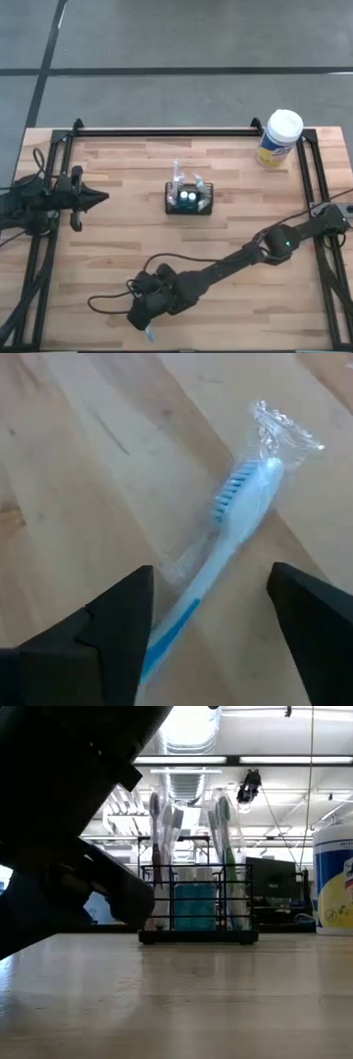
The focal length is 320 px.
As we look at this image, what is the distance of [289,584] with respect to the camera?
72 millimetres

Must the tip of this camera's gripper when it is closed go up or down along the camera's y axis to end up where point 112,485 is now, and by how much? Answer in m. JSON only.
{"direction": "up", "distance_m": 0.031}

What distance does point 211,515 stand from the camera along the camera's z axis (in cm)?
8.9

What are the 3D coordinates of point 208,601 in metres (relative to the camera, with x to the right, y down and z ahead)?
(0.009, 0.019, 0.085)

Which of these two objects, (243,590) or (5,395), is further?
(5,395)

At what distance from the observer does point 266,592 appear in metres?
0.082

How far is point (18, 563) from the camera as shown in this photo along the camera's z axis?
103 mm

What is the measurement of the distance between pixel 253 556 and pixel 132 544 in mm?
34

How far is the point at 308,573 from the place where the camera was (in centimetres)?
8.0

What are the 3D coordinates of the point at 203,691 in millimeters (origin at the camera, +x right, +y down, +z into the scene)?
(7, 41, 81)

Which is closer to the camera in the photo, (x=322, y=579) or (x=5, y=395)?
(x=322, y=579)

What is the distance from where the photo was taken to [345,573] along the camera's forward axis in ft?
0.256

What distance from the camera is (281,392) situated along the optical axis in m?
0.092

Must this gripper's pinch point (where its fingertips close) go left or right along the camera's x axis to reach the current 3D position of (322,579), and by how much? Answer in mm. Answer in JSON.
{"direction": "right", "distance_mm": 21}

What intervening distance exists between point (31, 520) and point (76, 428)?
1.32 inches

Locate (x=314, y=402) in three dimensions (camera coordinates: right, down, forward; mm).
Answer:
(40, -36, 89)

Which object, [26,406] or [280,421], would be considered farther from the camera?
[26,406]

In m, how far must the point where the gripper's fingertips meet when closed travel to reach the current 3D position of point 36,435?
0.081

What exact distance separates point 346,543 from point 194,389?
0.064 m

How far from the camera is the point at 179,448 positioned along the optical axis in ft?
0.314

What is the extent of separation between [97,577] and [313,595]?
59 mm

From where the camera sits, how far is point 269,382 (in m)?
0.094

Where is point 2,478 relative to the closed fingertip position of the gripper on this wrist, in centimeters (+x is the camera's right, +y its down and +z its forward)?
(-7.5, -3.5, 0.3)

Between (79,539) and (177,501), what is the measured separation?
0.106 feet

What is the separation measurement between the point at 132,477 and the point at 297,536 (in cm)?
5.1
